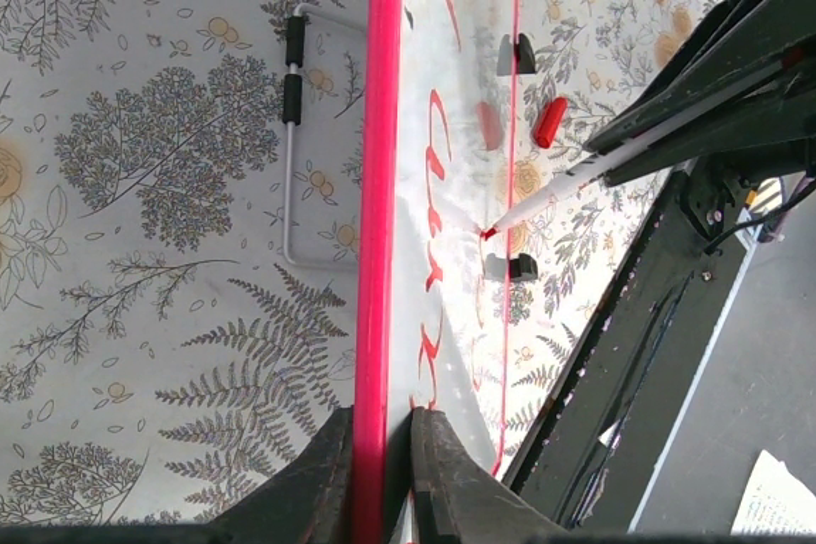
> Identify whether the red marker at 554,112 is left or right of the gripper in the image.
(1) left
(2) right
2
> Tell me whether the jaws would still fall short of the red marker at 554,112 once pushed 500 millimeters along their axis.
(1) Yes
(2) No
2
